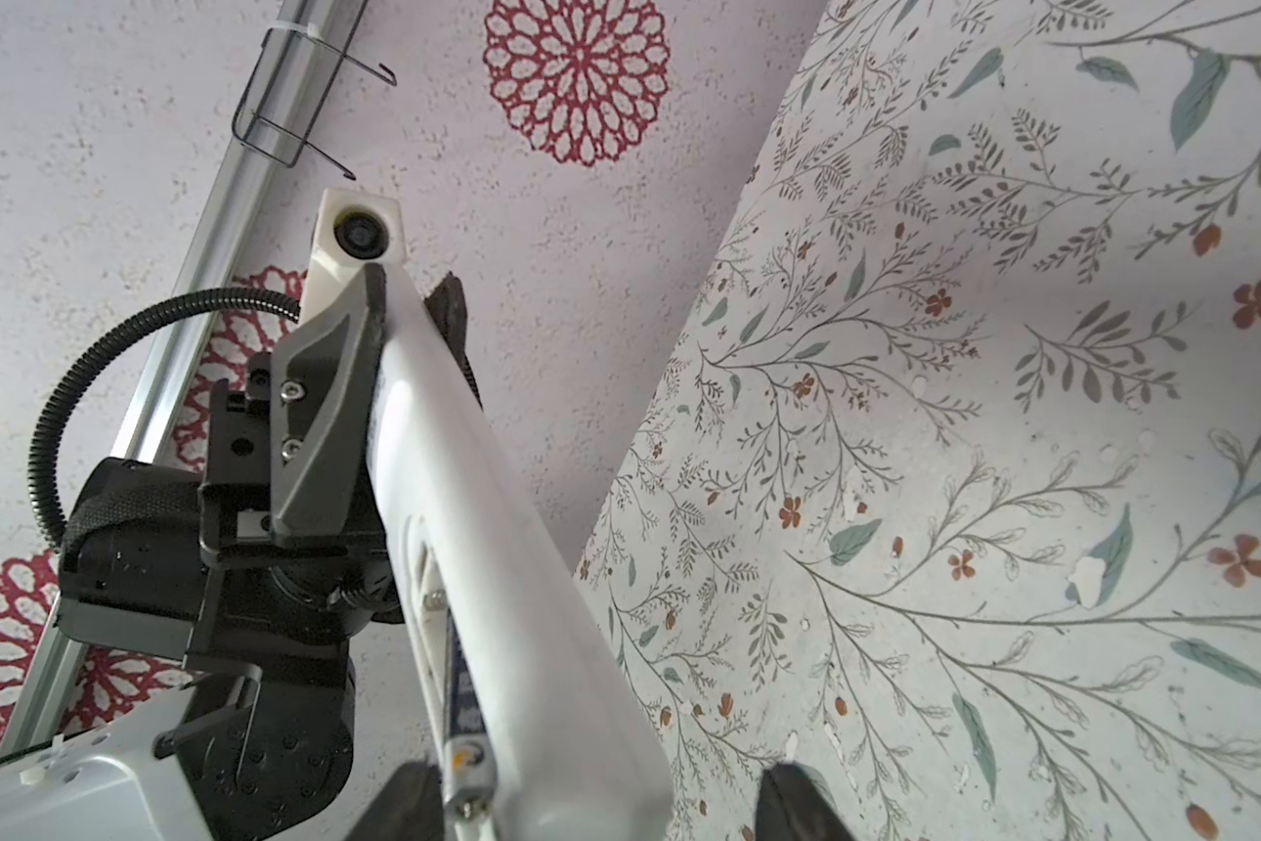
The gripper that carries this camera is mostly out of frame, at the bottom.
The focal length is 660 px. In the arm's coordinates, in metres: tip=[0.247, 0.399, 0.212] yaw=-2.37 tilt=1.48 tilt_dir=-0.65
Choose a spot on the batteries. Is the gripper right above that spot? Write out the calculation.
Batteries: pixel (466, 747)
Spot straight below the gripper: (591, 801)
Offset right in the image: about -0.014 m
Offset up in the image: about 0.010 m
Image right, in the arm's axes = (cos(yaw), sin(yaw)) = (cos(-2.37), sin(-2.37)) = (-0.717, -0.697)
Image up, in the arm's axes = (-sin(yaw), cos(yaw)) = (0.697, -0.717)
Move = offset right * image right + offset up * image up = -0.014 * (-0.717, -0.697) + 0.010 * (0.697, -0.717) = (0.017, 0.003) m
Goal = tip + move = (0.247, 0.399) + (0.017, 0.003) = (0.264, 0.402) m
Distance to move = sqrt(0.017^2 + 0.003^2) = 0.017 m
Lined up (within 0.02 m)? 0.017 < 0.02, so yes
